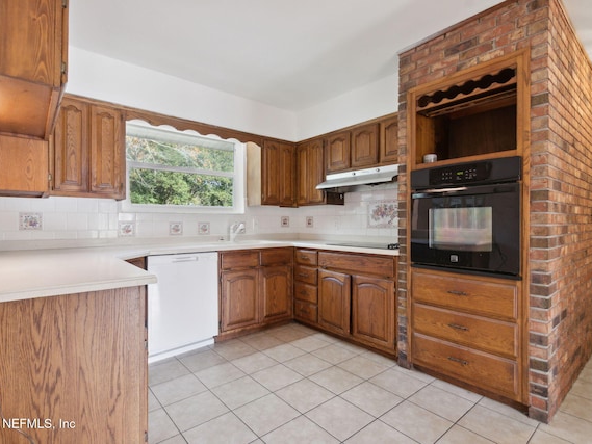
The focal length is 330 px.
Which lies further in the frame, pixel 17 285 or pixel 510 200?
pixel 510 200

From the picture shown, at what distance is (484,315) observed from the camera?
2105 mm

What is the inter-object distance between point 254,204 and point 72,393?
2833 mm

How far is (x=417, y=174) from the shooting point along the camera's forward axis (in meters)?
2.43

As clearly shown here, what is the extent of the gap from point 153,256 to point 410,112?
7.62 feet

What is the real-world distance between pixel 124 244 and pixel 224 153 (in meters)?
1.51

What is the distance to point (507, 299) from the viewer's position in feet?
6.57

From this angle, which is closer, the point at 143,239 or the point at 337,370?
the point at 337,370

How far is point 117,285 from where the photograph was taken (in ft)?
4.06

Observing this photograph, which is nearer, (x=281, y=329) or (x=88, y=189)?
(x=88, y=189)

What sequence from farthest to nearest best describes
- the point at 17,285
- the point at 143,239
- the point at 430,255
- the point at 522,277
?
the point at 143,239 > the point at 430,255 > the point at 522,277 > the point at 17,285

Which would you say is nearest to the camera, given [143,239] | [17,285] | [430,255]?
[17,285]

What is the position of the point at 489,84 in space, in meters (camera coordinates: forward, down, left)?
(2.28, -0.94, -1.32)

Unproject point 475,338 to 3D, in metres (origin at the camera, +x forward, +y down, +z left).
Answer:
(2.14, 0.75, -1.15)

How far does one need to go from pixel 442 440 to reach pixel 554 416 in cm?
76

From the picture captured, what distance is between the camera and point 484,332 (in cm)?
210

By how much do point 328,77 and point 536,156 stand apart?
1975 mm

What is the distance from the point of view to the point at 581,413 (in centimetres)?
197

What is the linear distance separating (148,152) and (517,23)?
3139mm

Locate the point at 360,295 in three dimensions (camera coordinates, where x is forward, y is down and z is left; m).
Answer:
(2.92, 0.65, -0.57)

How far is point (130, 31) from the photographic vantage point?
95.8 inches

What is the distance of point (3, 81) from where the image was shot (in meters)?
1.14

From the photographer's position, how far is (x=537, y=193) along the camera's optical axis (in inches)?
75.2
